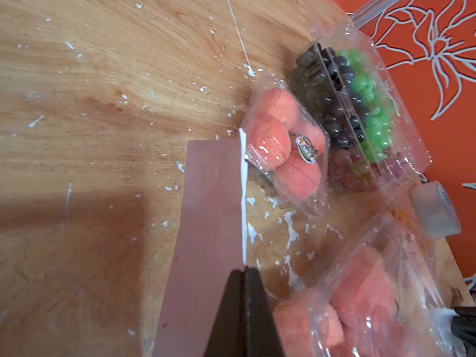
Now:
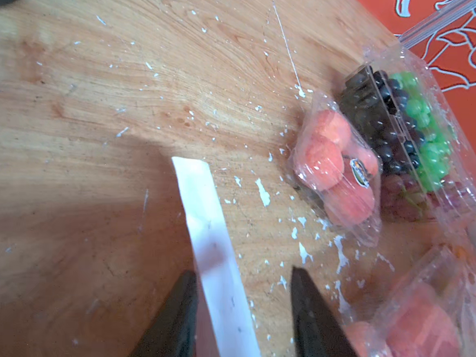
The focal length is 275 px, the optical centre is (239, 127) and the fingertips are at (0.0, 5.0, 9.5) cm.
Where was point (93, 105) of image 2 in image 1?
out of view
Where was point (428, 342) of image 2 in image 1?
[366, 300]
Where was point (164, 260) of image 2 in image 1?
[94, 257]
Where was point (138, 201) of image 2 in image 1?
[58, 197]
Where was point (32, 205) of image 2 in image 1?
out of view
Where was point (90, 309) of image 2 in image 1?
out of view
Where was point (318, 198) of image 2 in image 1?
[265, 177]
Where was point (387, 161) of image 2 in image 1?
[335, 137]
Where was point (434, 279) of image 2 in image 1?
[376, 242]
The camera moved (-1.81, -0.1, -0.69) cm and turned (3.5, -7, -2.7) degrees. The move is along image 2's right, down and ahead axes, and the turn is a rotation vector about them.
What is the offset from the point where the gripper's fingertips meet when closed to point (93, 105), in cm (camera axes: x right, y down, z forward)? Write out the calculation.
In image 1: out of view, so can't triangulate
Depth ≈ 15.5 cm
Right of the camera = (x - centre x) * depth / focal length = (93 - 239) * 15.5 / 275 = -8.2 cm
Down from the camera = (y - centre y) * depth / focal length = (105 - 127) * 15.5 / 275 = -1.2 cm
Offset = (right, down, depth) - fingertips = (-8.2, -1.2, 15.5) - (0.0, 5.0, 9.5) = (-8.2, -6.2, 6.0) cm
Between the fingers? no
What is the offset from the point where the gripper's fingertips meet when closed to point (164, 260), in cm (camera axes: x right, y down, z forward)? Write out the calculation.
In image 1: (94, 257)
Lens distortion: small
Corrected for the turn = (94, 257) rotated by (-3.5, 7, 2.7) degrees = (125, 264)
Shift in x = 125 - 164 = -39 px
Pixels from centre = 125 - 239 = -114 px
Depth = (focal length * move right - pixels from centre * move ahead) / shift = (275 * (-1.81) - (-114) * (-0.69)) / (-39) = (-497.75 - 78.66) / (-39) = -576.41 / (-39) = 14.8 cm
Right of the camera ≈ -4.0 cm
Down from the camera ≈ 6.7 cm
Offset = (right, down, depth) - fingertips = (-4.0, 6.7, 14.8) - (0.0, 5.0, 9.5) = (-4.0, 1.7, 5.3) cm
Between the fingers? no
